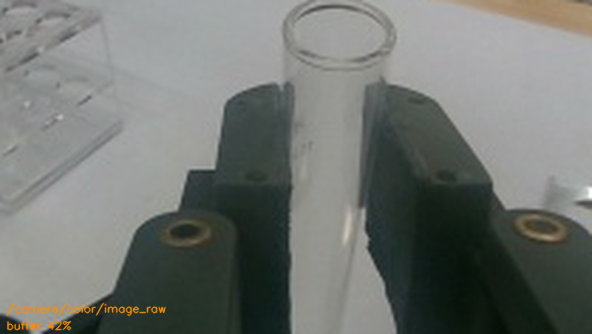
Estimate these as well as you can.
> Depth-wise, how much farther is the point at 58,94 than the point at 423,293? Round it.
approx. 23 cm
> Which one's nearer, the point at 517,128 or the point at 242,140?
the point at 242,140
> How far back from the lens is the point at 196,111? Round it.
approx. 36 cm
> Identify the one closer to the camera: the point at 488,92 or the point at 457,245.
the point at 457,245
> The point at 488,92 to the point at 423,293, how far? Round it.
approx. 32 cm
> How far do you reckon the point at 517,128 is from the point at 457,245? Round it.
approx. 29 cm
